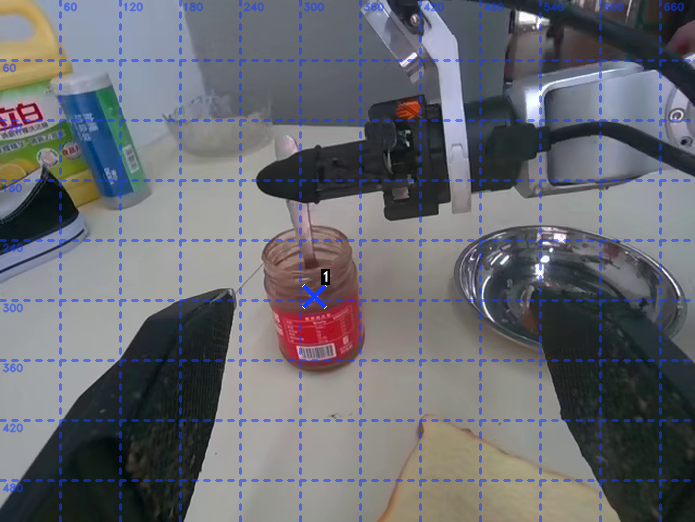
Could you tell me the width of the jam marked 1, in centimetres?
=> To fit around the jam marked 1, the fingers should spread 5 centimeters.
